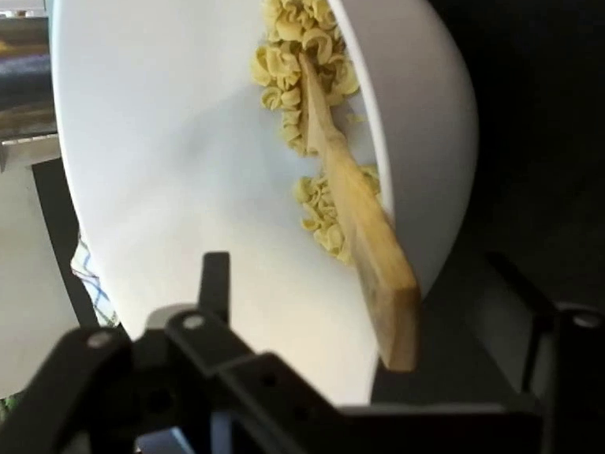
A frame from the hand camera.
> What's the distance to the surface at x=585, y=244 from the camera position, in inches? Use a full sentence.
The distance from the camera to the surface at x=585, y=244 is 12.1 in.
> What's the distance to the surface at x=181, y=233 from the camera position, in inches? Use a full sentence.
The distance from the camera to the surface at x=181, y=233 is 16.0 in.
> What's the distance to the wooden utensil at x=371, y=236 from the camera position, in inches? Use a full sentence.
The distance from the camera to the wooden utensil at x=371, y=236 is 6.5 in.
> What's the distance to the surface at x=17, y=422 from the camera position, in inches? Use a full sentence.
The distance from the camera to the surface at x=17, y=422 is 3.4 in.
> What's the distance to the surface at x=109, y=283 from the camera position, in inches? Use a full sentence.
The distance from the camera to the surface at x=109, y=283 is 15.0 in.
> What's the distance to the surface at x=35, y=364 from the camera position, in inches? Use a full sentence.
The distance from the camera to the surface at x=35, y=364 is 45.5 in.
